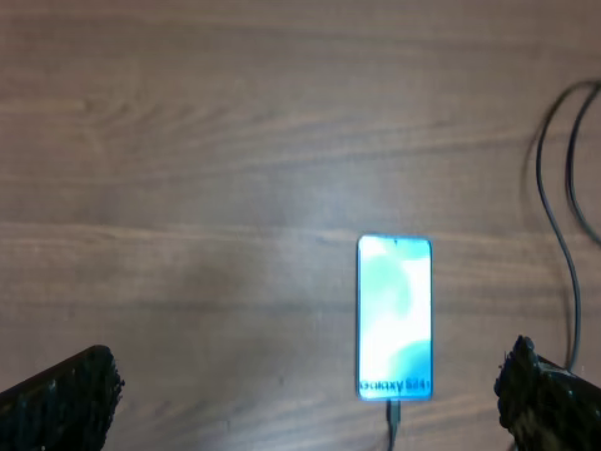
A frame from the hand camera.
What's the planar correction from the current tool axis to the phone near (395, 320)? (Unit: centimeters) 7.7 centimeters right, then 18.7 centimeters down
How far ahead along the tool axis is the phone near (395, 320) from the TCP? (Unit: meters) 0.248 meters
